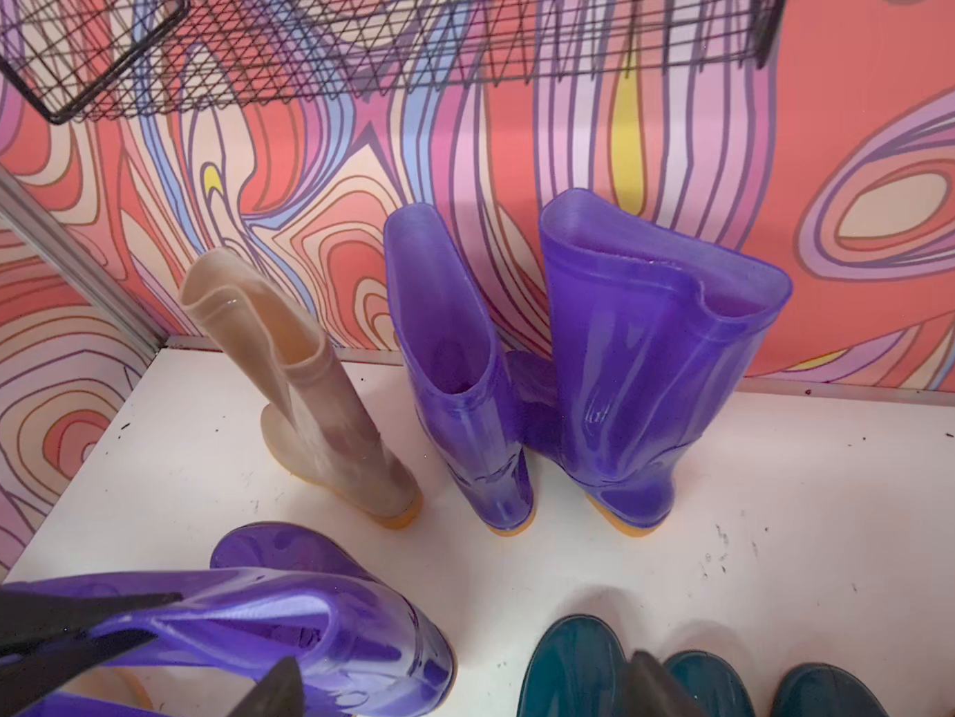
Check whether the end effector's approach axis comes within 5 centimeters of the purple boot at pixel (x=469, y=410). Yes or no?
Answer:
yes
How far does the TCP still need to travel forward to reach the level of the purple boot at pixel (x=469, y=410)?
Answer:
around 16.2 centimeters
For alignment with the beige boot at pixel (x=321, y=436), what lateral step should the arm take?
Answer:
11.5 centimeters left
